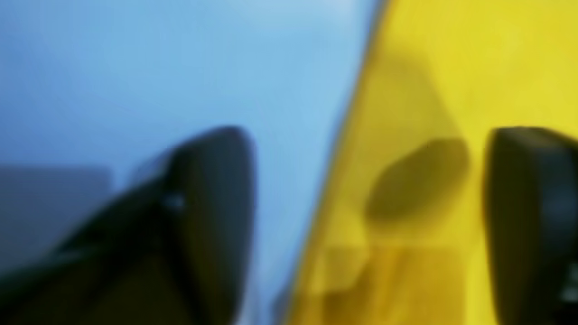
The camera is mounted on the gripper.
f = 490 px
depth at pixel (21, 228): 13 centimeters
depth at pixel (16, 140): 13 centimeters
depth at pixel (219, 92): 13 centimeters
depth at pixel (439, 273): 13 centimeters
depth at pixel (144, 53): 13 centimeters
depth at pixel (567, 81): 13 centimeters
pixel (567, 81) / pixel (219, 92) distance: 10 centimeters
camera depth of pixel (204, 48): 13 centimeters
